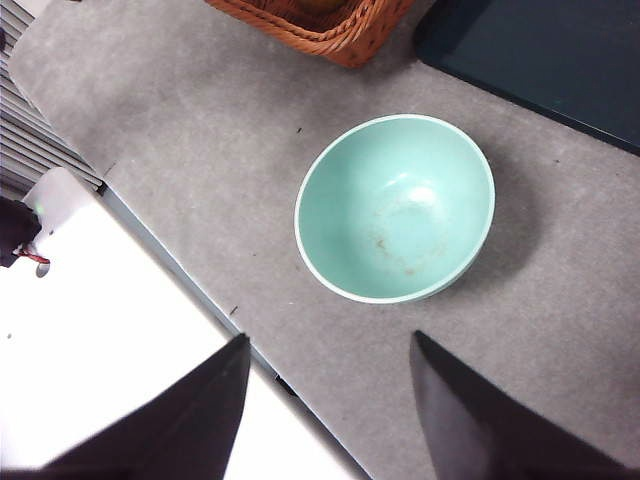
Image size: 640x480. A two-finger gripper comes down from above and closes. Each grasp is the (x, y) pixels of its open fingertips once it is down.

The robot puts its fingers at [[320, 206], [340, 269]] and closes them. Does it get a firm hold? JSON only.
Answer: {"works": false, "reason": "too_narrow"}

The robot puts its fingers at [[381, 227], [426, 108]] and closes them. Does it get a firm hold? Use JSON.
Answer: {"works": true}

